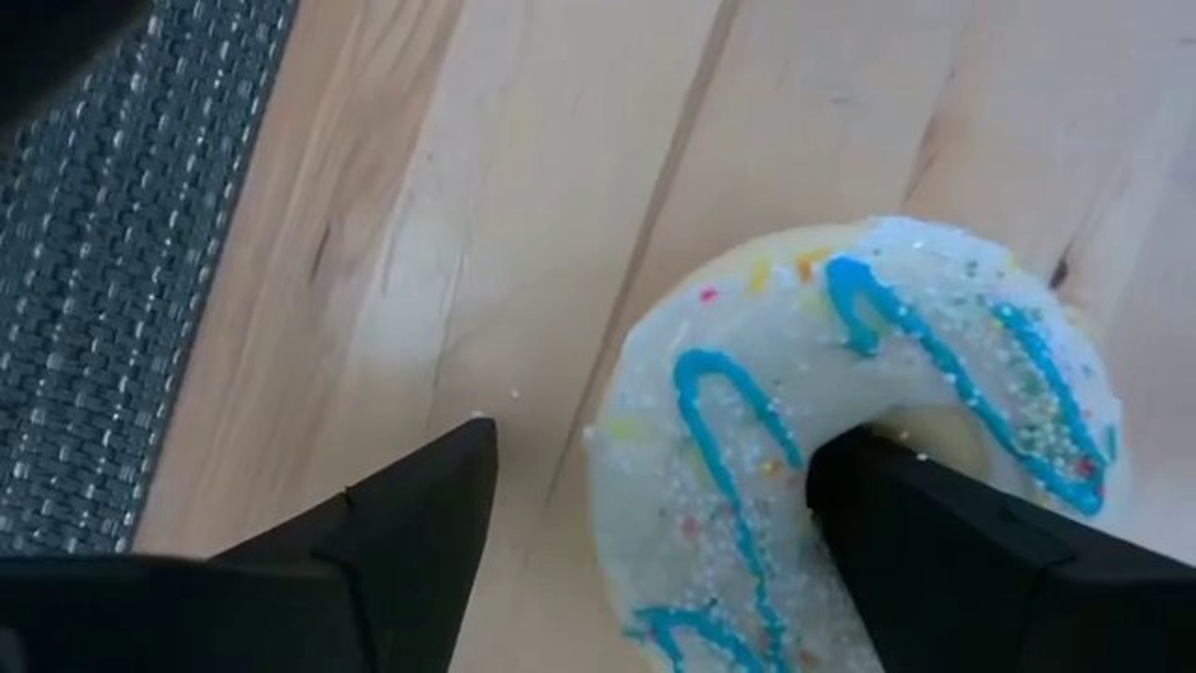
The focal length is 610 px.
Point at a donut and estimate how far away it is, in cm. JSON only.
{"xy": [873, 324], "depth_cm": 7.7}
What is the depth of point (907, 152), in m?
0.11
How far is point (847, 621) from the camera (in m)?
0.08
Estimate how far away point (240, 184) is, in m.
0.10
